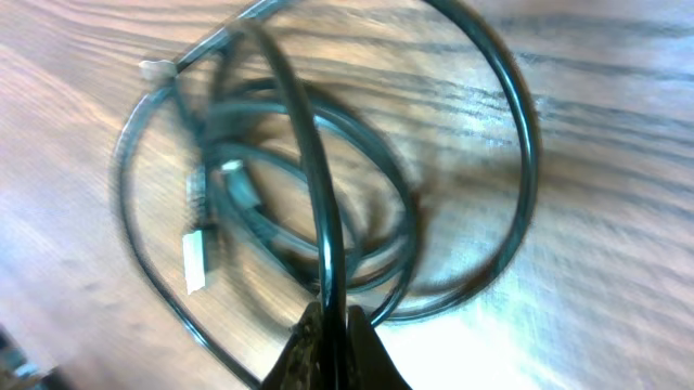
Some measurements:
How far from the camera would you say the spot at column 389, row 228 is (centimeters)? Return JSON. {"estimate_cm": 13.1}
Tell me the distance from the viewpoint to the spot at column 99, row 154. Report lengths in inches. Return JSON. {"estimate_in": 8.7}
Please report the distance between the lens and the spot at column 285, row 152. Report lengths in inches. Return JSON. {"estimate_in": 5.7}
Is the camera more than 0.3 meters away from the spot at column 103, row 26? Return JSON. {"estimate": false}
